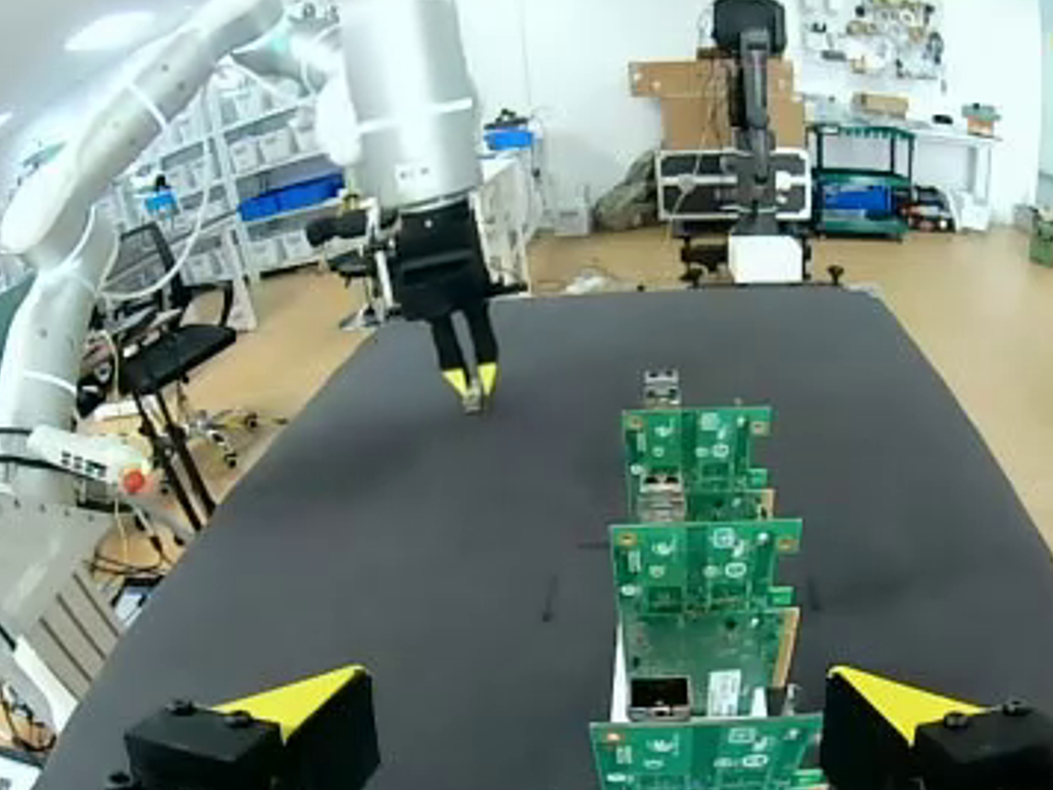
- Compute the real length of the green board at pixel (691, 567). Measure in inches. No need to be exact.
- ~2 in
